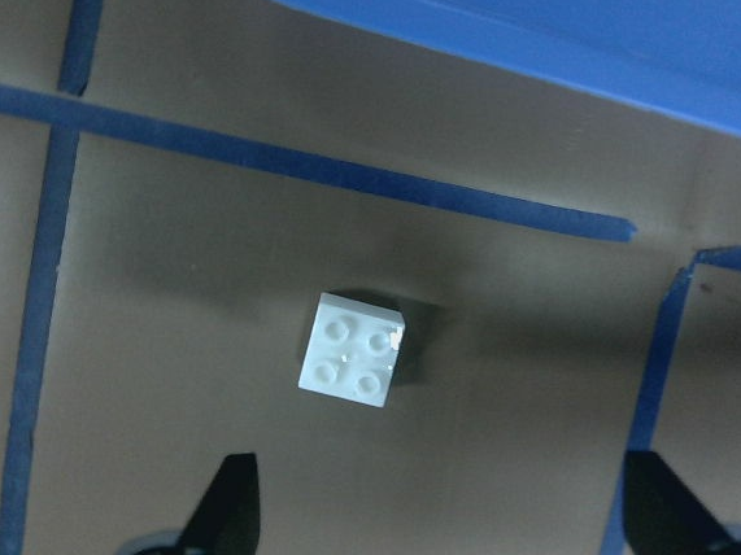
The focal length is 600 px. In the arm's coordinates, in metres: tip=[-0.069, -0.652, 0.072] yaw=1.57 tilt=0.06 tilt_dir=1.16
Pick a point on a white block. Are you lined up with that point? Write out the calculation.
White block: at (357, 335)
Going straight down, the gripper lands at: (418, 369)
Gap right in the image ≈ -0.023 m
Gap up in the image ≈ 0.018 m
Image right, in the arm's axes = (cos(yaw), sin(yaw)) = (cos(1.57), sin(1.57)) = (0.001, 1.000)
Image up, in the arm's axes = (-sin(yaw), cos(yaw)) = (-1.000, 0.001)
Move = gap right × image right + gap up × image up = -0.023 × (0.001, 1.000) + 0.018 × (-1.000, 0.001) = (-0.018, -0.023) m
Target = tip + move = (-0.069, -0.652) + (-0.018, -0.023) = (-0.087, -0.675) m
Distance to move = √((-0.018)² + (-0.023)²) = 0.029 m
Lined up (within 0.02 m)? 0.029 ≥ 0.02, so no
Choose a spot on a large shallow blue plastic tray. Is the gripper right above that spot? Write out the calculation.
Large shallow blue plastic tray: at (676, 23)
Going straight down, the gripper lands at: (418, 369)
Gap right in the image ≈ 0.098 m
Gap up in the image ≈ 0.132 m
Image right, in the arm's axes = (cos(yaw), sin(yaw)) = (cos(1.57), sin(1.57)) = (0.001, 1.000)
Image up, in the arm's axes = (-sin(yaw), cos(yaw)) = (-1.000, 0.001)
Move = gap right × image right + gap up × image up = 0.098 × (0.001, 1.000) + 0.132 × (-1.000, 0.001) = (-0.132, 0.098) m
Target = tip + move = (-0.069, -0.652) + (-0.132, 0.098) = (-0.201, -0.554) m
Distance to move = √((-0.132)² + 0.098²) = 0.164 m
Lined up (within 0.02 m)? 0.164 ≥ 0.02, so no
